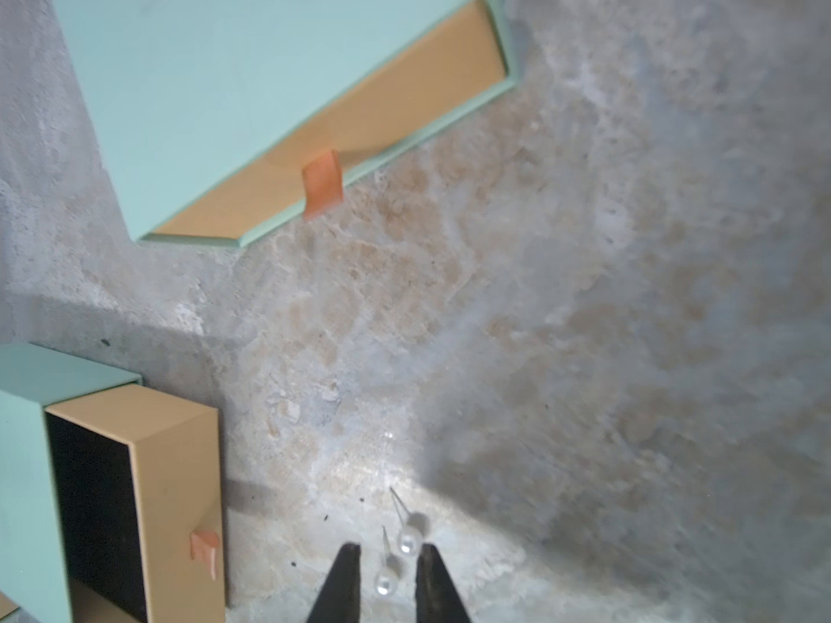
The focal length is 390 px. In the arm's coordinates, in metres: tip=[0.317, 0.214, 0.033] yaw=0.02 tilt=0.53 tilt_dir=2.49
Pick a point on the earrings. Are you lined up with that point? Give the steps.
Earrings: pixel (408, 543)
Going straight down, the gripper lands at: (425, 518)
Offset right in the picture ~ -0.005 m
Offset up in the picture ~ -0.009 m
Picture right, in the arm's axes = (cos(yaw), sin(yaw)) = (cos(0.02), sin(0.02)) = (1.000, 0.020)
Picture up, in the arm's axes = (-sin(yaw), cos(yaw)) = (-0.020, 1.000)
Move = offset right * picture right + offset up * picture up = -0.005 * (1.000, 0.020) + (-0.009) * (-0.020, 1.000) = (-0.005, -0.009) m
Target = tip + move = (0.317, 0.214) + (-0.005, -0.009) = (0.312, 0.205) m
Distance to move = sqrt((-0.005)**2 + (-0.009)**2) = 0.010 m
Lined up (within 0.02 m)? 0.010 < 0.02, so yes
